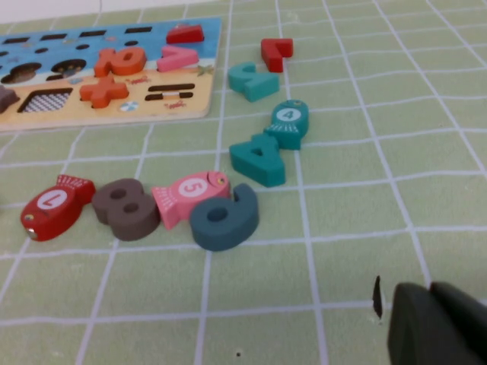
The red fish seen at x=49, y=214 length? (Unit: centimetres) Reply in plain English.
Answer: The longest side of the red fish seen at x=49, y=214 is approximately 4.2 cm.
